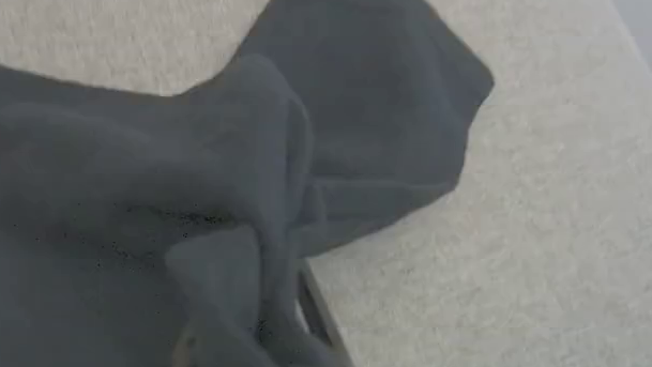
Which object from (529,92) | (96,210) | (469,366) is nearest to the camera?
(96,210)

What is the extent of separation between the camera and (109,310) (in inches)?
5.99

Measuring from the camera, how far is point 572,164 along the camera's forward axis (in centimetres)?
21.5

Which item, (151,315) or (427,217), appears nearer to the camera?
(151,315)

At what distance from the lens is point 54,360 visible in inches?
5.68

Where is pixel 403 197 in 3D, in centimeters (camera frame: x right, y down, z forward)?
(2.6, 0.5, 18.9)

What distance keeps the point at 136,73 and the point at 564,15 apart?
0.181m

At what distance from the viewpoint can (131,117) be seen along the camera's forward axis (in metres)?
0.172

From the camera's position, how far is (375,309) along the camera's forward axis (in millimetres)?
182

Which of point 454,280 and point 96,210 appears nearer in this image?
point 96,210

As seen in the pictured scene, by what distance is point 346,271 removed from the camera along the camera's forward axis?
0.613 ft

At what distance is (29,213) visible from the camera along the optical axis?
6.05 inches

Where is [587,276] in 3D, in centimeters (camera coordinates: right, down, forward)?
(9.0, 3.3, 19.7)

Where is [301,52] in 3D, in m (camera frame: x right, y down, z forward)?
(-0.010, -0.050, 0.205)

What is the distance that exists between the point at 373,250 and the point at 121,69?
0.112 metres

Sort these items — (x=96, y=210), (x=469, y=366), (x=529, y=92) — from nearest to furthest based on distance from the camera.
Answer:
(x=96, y=210)
(x=469, y=366)
(x=529, y=92)

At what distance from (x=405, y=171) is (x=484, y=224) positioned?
34 millimetres

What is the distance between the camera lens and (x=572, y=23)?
244mm

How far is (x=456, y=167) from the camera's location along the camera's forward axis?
202mm

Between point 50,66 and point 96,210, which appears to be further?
point 50,66

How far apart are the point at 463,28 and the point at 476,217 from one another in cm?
8.0

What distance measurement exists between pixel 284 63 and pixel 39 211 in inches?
4.05

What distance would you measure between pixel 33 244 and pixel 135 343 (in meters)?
0.046
